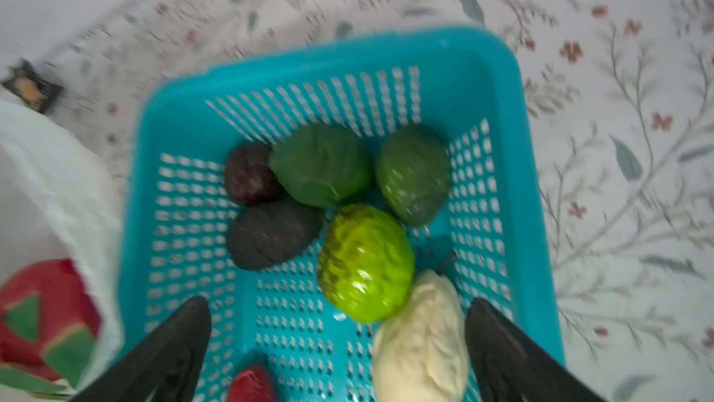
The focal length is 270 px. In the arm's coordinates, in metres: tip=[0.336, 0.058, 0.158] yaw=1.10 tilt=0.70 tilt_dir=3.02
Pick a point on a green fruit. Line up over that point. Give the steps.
Green fruit: pixel (367, 257)
Going straight down, the gripper lands at: (376, 271)
Offset right in the picture ≈ -0.005 m
Offset up in the picture ≈ 0.008 m
Picture right, in the arm's axes = (cos(yaw), sin(yaw)) = (cos(1.10), sin(1.10)) = (0.454, 0.891)
Picture up, in the arm's axes = (-sin(yaw), cos(yaw)) = (-0.891, 0.454)
Move = offset right × picture right + offset up × picture up = -0.005 × (0.454, 0.891) + 0.008 × (-0.891, 0.454) = (-0.009, -0.001) m
Goal = tip + move = (0.336, 0.058) + (-0.009, -0.001) = (0.327, 0.057) m
Distance to move = √((-0.009)² + (-0.001)²) = 0.009 m
Lined up to begin with (within 0.02 m)? 0.009 < 0.02, so yes
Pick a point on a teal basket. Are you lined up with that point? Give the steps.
Teal basket: pixel (440, 77)
Going straight down, the gripper lands at: (376, 271)
Offset right in the picture ≈ 0.046 m
Offset up in the picture ≈ 0.115 m
Picture right, in the arm's axes = (cos(yaw), sin(yaw)) = (cos(1.10), sin(1.10)) = (0.454, 0.891)
Picture up, in the arm's axes = (-sin(yaw), cos(yaw)) = (-0.891, 0.454)
Move = offset right × picture right + offset up × picture up = 0.046 × (0.454, 0.891) + 0.115 × (-0.891, 0.454) = (-0.082, 0.093) m
Goal = tip + move = (0.336, 0.058) + (-0.082, 0.093) = (0.254, 0.151) m
Distance to move = √((-0.082)² + 0.093²) = 0.124 m
Lined up (within 0.02 m)? 0.124 ≥ 0.02, so no
